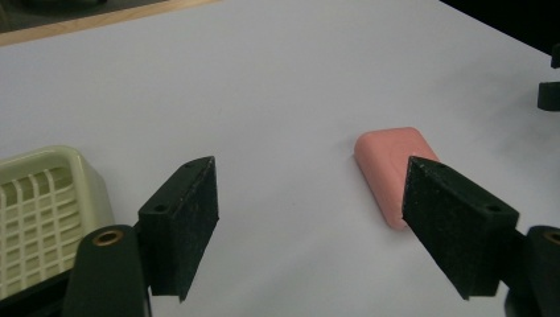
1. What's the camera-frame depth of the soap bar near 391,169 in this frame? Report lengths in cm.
20.4 centimeters
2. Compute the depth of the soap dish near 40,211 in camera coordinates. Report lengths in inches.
7.0 inches
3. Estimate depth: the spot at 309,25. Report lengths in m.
0.373 meters
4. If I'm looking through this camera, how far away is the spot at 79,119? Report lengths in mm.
247 millimeters
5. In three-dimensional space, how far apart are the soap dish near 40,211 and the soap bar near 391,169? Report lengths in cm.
23.2 centimeters
